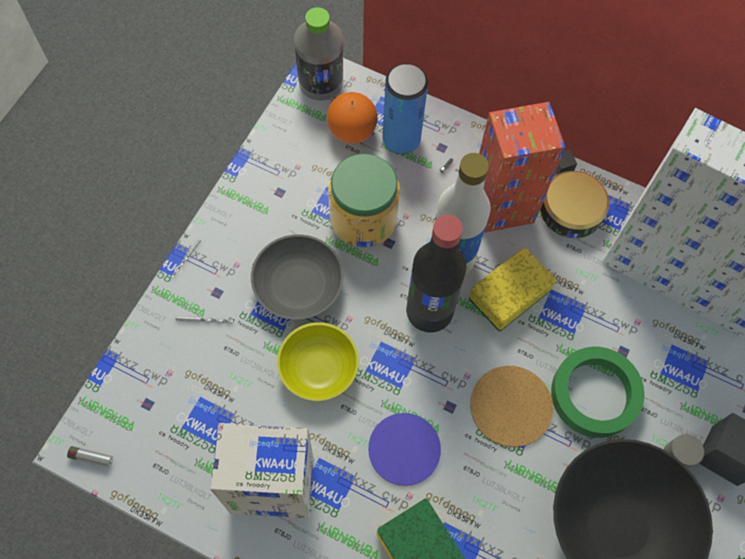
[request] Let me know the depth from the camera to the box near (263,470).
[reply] 88.3 centimetres or so.
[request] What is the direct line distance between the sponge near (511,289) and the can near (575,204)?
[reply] Just about 14.7 centimetres.
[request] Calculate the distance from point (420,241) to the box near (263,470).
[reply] That's roughly 40.1 centimetres.
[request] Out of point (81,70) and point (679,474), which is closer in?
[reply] Point (679,474) is closer to the camera.
